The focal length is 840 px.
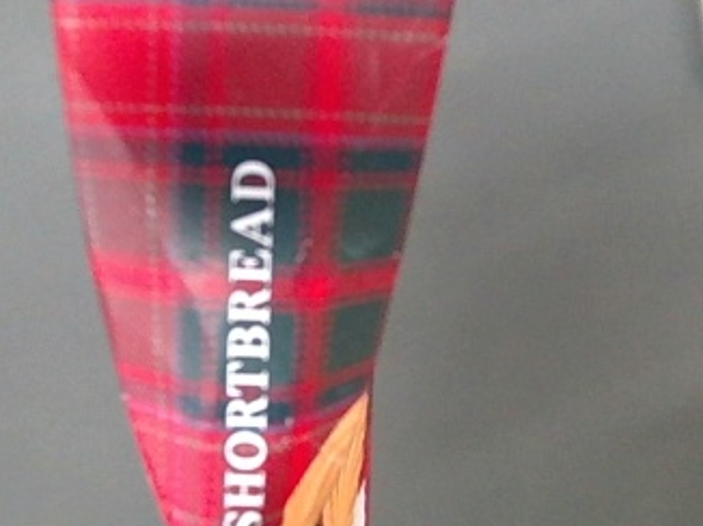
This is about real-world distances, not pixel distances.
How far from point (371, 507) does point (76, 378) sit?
0.206 m

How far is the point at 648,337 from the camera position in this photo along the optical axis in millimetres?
532

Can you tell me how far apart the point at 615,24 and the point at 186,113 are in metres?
0.449

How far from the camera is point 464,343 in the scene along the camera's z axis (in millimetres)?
521

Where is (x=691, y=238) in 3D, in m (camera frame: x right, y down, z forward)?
(0.207, -0.015, 0.518)

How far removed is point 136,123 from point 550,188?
44.2 cm

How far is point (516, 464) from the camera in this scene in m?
0.547

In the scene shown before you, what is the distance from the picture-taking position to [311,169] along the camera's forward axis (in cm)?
8.5

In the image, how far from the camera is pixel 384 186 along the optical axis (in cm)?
9.0

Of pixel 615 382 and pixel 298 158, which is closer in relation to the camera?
pixel 298 158

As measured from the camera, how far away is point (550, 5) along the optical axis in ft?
1.559

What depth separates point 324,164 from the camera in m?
0.085

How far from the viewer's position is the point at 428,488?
545 mm

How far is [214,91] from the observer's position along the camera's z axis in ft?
0.266

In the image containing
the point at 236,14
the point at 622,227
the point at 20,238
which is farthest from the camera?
the point at 622,227

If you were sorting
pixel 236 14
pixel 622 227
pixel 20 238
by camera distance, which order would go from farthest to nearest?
pixel 622 227, pixel 20 238, pixel 236 14

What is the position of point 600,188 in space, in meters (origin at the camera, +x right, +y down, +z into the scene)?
(0.148, -0.044, 0.504)

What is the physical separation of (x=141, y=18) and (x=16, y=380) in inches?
18.44

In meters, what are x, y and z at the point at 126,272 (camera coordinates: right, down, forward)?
(-0.024, 0.001, 0.089)

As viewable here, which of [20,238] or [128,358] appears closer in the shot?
[128,358]

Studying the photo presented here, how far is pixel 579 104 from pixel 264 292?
1.433ft

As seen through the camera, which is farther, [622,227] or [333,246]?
[622,227]

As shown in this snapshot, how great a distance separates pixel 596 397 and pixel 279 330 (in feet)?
1.595
